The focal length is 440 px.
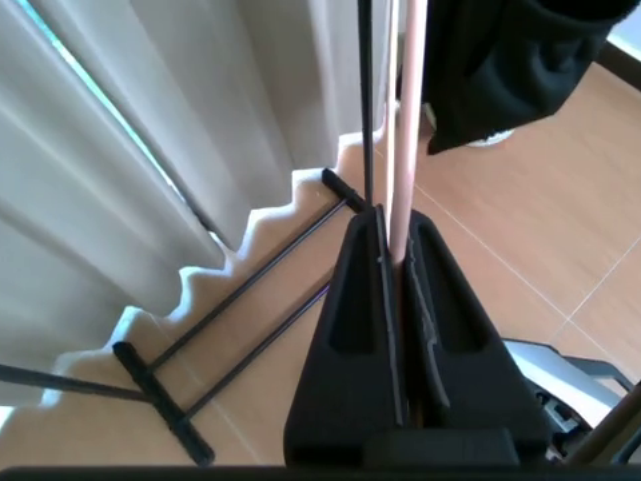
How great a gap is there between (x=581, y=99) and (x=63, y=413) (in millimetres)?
1775

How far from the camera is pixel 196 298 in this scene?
1.243 meters

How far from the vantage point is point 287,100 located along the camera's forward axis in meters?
1.038

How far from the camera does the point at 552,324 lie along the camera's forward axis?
107.1 cm

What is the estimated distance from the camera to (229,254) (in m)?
1.282

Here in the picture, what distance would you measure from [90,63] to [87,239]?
0.355 metres

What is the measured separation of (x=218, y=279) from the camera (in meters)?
1.257

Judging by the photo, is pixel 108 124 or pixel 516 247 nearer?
pixel 108 124

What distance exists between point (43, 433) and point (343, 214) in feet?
3.169

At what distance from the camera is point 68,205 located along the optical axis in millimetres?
808

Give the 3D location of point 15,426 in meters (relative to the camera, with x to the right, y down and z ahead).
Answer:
(-0.777, 0.478, 1.171)

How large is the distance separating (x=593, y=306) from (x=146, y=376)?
46.25 inches

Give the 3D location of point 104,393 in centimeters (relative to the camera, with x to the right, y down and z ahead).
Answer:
(-42.5, 30.3, 89.3)

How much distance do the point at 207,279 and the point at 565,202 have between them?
1.056 m

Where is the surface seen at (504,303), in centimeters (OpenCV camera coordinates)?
(48.7, 16.8, 111.1)

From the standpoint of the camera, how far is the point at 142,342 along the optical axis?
120.9cm

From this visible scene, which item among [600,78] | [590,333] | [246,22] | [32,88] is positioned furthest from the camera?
[600,78]

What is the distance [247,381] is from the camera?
1.130 meters

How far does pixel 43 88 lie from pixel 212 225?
1.692 ft

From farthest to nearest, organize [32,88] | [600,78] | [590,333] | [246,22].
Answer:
[600,78]
[590,333]
[246,22]
[32,88]

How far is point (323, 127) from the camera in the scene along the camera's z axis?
1.150 m

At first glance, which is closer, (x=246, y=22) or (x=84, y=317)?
(x=246, y=22)

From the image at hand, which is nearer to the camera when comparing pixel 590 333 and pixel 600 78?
pixel 590 333
